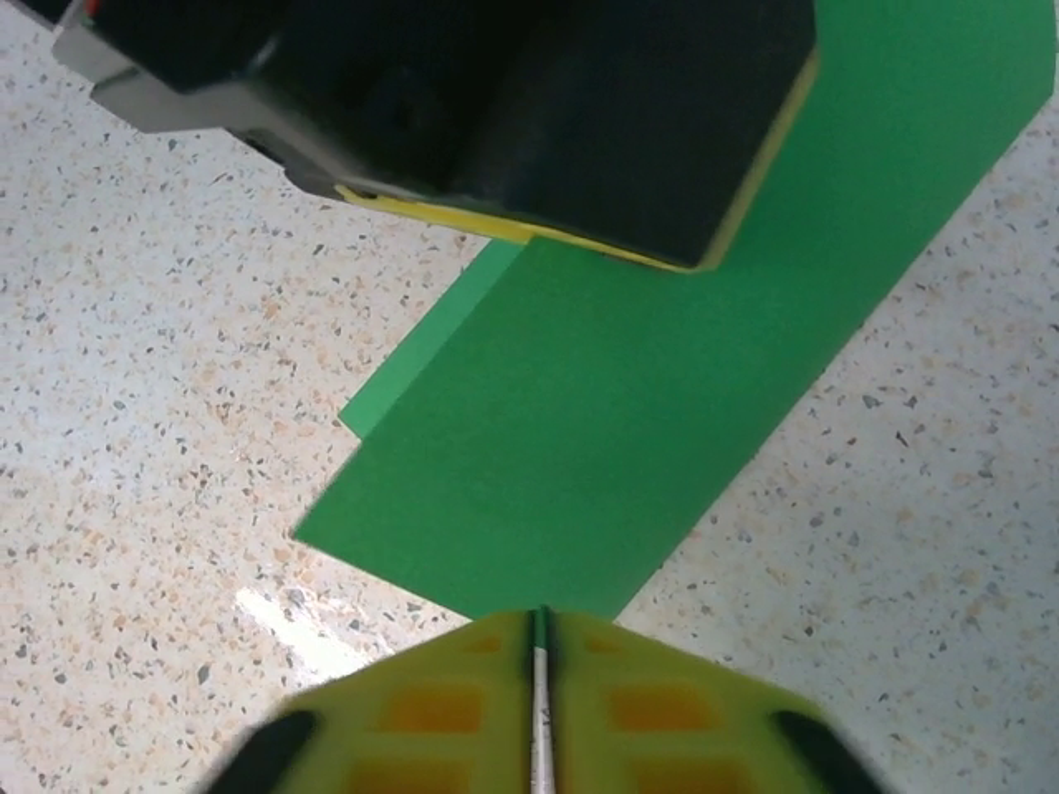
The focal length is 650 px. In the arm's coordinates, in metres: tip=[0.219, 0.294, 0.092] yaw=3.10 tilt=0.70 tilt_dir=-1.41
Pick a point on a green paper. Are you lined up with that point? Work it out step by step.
Green paper: at (601, 392)
Going straight down, the gripper lands at: (591, 601)
Error right in the image ≈ 0.008 m
Error up in the image ≈ 0.041 m
Image right, in the arm's axes = (cos(yaw), sin(yaw)) = (cos(3.10), sin(3.10)) = (-0.999, 0.042)
Image up, in the arm's axes = (-sin(yaw), cos(yaw)) = (-0.042, -0.999)
Move = error right × image right + error up × image up = 0.008 × (-0.999, 0.042) + 0.041 × (-0.042, -0.999) = (-0.010, -0.041) m
New position = tip + move = (0.219, 0.294) + (-0.010, -0.041) = (0.209, 0.253) m
Distance to move = √((-0.010)² + (-0.041)²) = 0.042 m
Lined up (within 0.02 m)? 0.042 ≥ 0.02, so no
